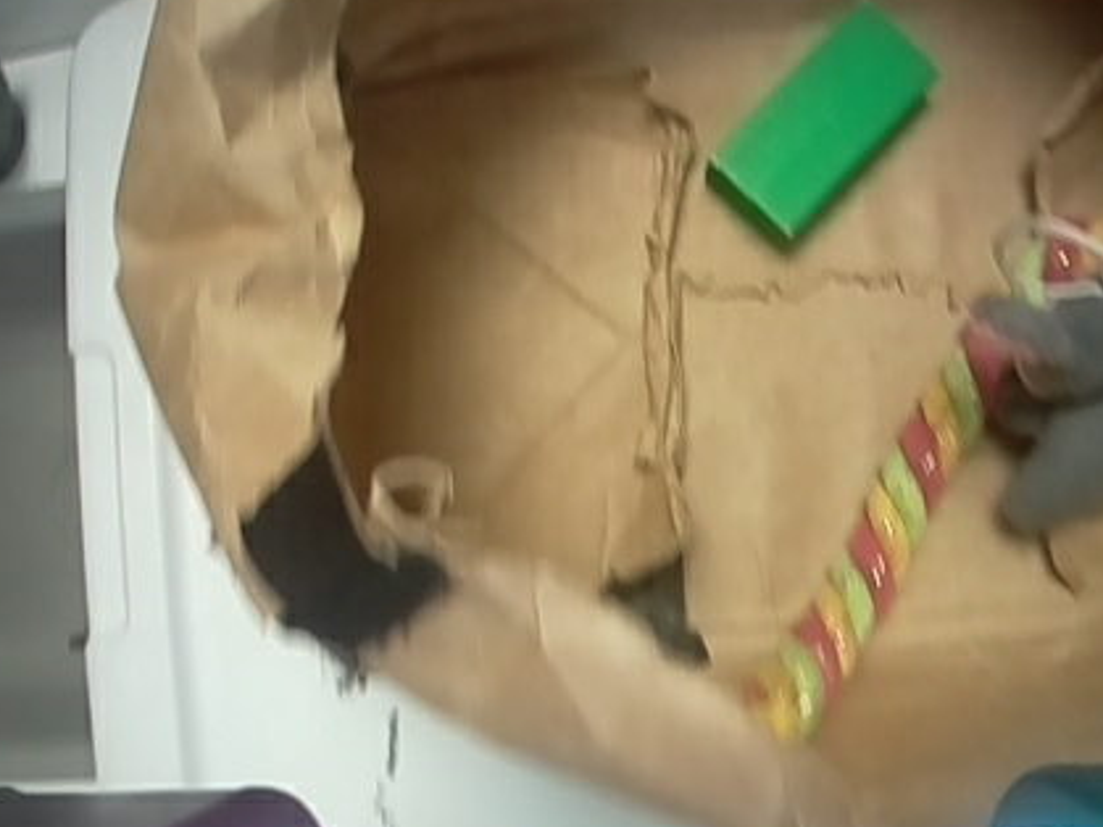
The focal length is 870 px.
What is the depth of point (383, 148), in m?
0.239
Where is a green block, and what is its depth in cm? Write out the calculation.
Position in the image: (827, 119)
Edges: (742, 211), (907, 37)
Size in pixels = √((907 - 742)² + (211 - 37)²) = 240 px
Physical size ≈ 6.4 cm
Distance = focal length · physical size / size in pixels = 870 · 6.4 / 240 = 23.2 cm
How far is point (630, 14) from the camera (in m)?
0.234
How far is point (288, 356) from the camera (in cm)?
12.5
